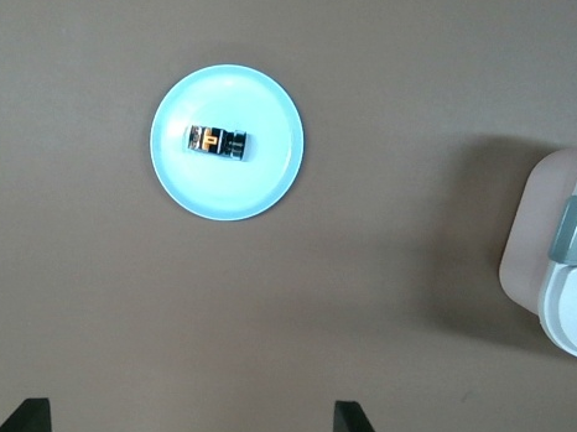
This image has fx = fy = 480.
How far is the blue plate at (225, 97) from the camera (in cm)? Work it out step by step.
Actual size ≈ 18.3 cm
Opposite edges: (227, 66), (227, 219)
Size in the image = 219 − 66 = 153 px
Distance = focal length × actual size ÷ size in the image = 480 × 18.3 ÷ 153 = 57.4 cm
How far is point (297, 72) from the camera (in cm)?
57.9
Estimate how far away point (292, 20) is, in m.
0.570
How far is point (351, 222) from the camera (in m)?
0.605
